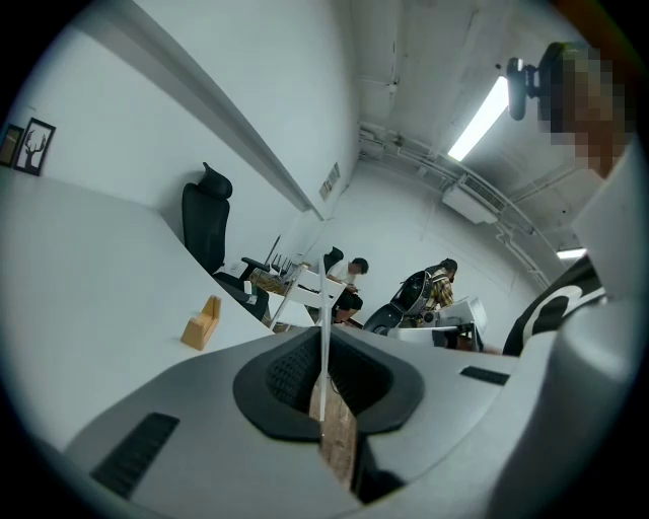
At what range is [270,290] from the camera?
5.619 ft

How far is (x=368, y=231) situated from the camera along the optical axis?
2563mm

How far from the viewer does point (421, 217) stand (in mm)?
2401

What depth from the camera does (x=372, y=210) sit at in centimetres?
256.9

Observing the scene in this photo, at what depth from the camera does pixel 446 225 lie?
7.588ft

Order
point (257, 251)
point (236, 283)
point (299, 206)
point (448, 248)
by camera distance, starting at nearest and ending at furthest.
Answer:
point (236, 283), point (257, 251), point (299, 206), point (448, 248)

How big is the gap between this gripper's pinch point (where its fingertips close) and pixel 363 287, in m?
2.549

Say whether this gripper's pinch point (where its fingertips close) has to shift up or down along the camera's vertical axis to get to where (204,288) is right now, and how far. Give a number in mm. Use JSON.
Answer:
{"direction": "down", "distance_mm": 37}

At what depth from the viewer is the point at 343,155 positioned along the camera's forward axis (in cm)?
197.7

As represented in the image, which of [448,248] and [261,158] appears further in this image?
[448,248]

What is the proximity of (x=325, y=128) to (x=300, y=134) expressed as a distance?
1.310ft

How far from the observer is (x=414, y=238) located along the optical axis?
2.415m

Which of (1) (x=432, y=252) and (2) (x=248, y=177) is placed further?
(1) (x=432, y=252)

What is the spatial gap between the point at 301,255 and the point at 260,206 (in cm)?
143.1

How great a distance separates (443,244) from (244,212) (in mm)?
3042

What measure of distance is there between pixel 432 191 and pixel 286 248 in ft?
9.197

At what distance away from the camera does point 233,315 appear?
1.129ft

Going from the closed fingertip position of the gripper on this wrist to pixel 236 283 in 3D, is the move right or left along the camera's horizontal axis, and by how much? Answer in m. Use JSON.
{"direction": "left", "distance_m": 0.615}

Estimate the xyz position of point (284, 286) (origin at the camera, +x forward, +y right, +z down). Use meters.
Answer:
(1.981, -0.506, 0.399)

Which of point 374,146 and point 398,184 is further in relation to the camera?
point 398,184

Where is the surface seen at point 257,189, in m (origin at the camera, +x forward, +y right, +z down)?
(1.215, -0.570, -0.588)

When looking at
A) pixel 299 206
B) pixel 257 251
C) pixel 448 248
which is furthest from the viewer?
pixel 448 248

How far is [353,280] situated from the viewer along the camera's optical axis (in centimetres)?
233.5

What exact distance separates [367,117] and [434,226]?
6.884 ft

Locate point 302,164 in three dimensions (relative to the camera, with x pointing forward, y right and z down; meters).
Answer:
(1.359, -0.193, -0.896)

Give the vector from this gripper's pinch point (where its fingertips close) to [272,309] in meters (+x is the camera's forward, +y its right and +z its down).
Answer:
(0.916, -0.364, 0.325)

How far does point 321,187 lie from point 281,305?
165.2 centimetres
